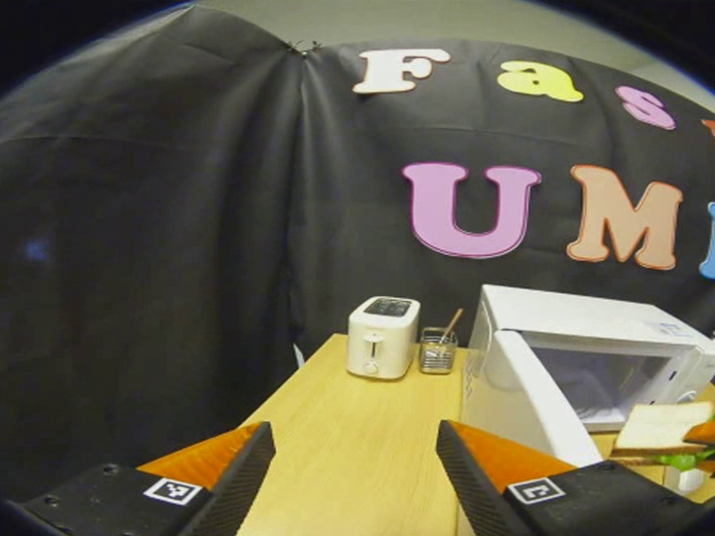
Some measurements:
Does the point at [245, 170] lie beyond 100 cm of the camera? nope
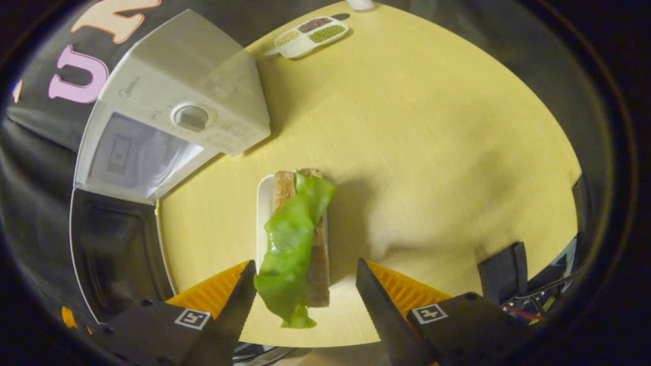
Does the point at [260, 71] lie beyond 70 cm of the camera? nope
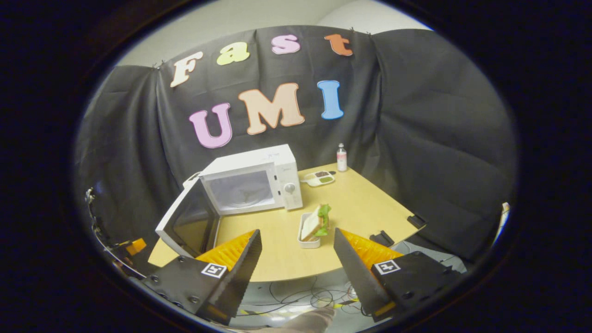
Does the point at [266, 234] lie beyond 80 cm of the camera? nope
